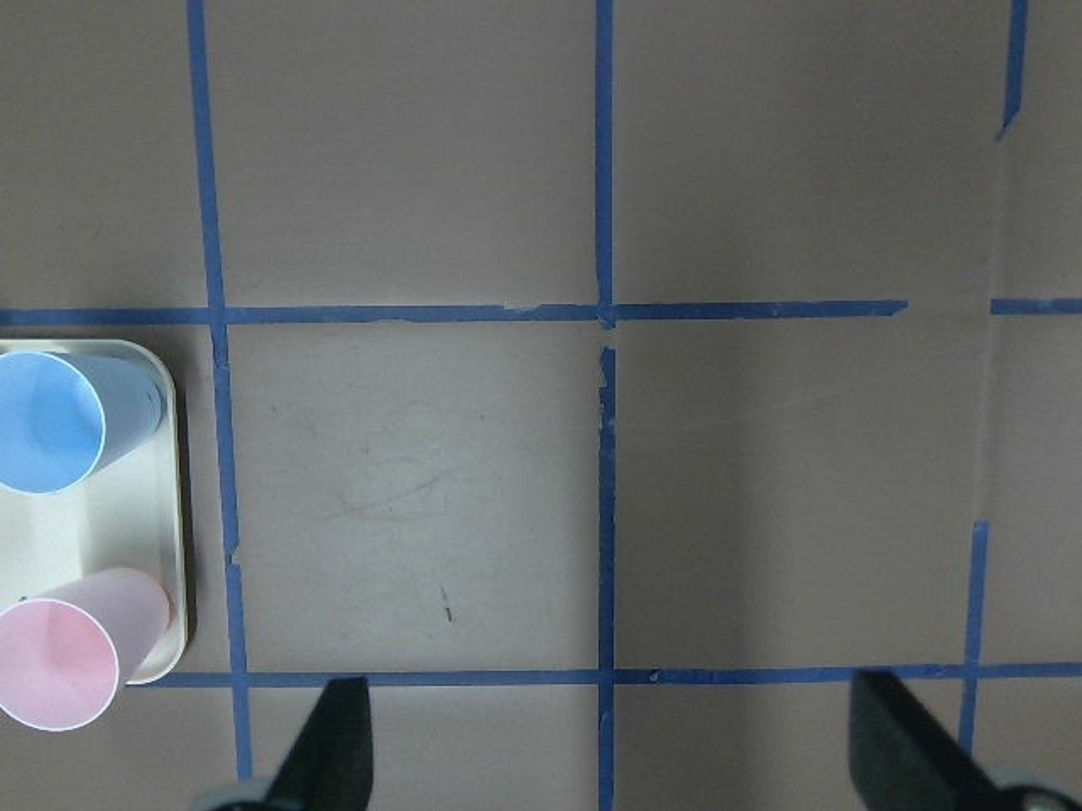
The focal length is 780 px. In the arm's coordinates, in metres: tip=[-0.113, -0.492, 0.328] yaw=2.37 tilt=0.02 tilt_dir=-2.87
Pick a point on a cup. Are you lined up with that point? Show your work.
Cup: pixel (76, 641)
Going straight down, the gripper lands at: (564, 449)
Error right in the picture ≈ -0.303 m
Error up in the picture ≈ -0.108 m
Picture right, in the arm's axes = (cos(yaw), sin(yaw)) = (cos(2.37), sin(2.37)) = (-0.717, 0.697)
Picture up, in the arm's axes = (-sin(yaw), cos(yaw)) = (-0.697, -0.717)
Move = error right · picture right + error up · picture up = -0.303 · (-0.717, 0.697) + (-0.108) · (-0.697, -0.717) = (0.293, -0.134) m
Target = tip + move = (-0.113, -0.492) + (0.293, -0.134) = (0.180, -0.626) m
Distance to move = √(0.293² + (-0.134)²) = 0.322 m
Lined up (within 0.02 m)? 0.322 ≥ 0.02, so no
